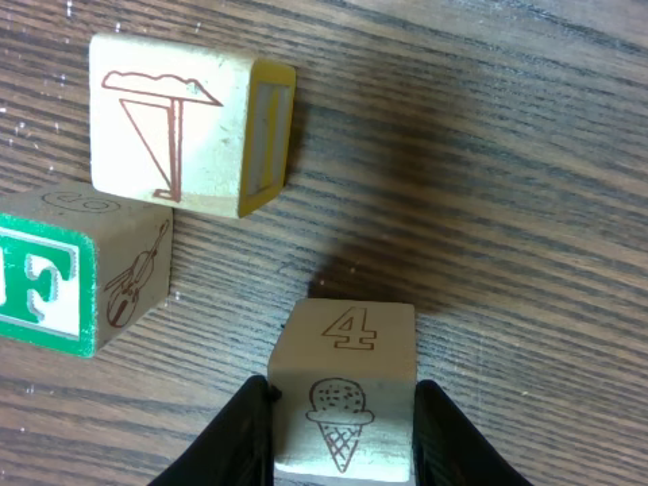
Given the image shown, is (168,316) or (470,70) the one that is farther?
(168,316)

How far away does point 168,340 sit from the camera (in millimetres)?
133

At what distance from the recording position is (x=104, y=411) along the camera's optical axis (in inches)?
5.77

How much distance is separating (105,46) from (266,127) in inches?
1.21

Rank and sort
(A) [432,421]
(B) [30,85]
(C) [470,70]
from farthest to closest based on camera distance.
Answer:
(B) [30,85]
(C) [470,70]
(A) [432,421]

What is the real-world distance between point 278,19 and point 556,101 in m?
0.065

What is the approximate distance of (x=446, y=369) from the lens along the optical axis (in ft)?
0.386

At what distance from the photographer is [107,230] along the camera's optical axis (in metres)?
0.096

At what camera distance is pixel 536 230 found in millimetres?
102

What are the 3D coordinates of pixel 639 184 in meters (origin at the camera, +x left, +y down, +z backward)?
(-0.072, -0.013, -0.094)

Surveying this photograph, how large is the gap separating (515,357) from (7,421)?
0.549 feet

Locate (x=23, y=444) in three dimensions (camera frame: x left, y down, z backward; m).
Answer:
(0.104, 0.070, -0.159)

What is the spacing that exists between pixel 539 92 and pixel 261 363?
0.101 metres

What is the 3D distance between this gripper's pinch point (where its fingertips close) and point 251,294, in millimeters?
43

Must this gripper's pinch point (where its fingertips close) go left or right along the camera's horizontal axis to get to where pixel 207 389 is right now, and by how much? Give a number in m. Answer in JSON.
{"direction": "left", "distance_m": 0.042}

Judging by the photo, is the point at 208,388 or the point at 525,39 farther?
the point at 208,388

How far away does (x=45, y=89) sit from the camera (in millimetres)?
117

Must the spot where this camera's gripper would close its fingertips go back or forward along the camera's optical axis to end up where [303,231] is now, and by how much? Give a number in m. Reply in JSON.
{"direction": "forward", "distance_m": 0.019}

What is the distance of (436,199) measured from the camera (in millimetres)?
105

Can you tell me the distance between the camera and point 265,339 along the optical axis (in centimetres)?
12.6

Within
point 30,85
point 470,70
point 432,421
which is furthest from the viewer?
point 30,85

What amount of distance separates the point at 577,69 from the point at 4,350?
182 mm

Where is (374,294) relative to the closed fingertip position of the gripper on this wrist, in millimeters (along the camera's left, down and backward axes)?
(-7, -21, -21)

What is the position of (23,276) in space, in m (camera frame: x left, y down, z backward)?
(0.064, 0.007, -0.097)

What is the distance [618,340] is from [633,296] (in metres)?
0.013

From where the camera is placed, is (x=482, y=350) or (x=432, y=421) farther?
(x=482, y=350)

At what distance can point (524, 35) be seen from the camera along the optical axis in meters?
0.090
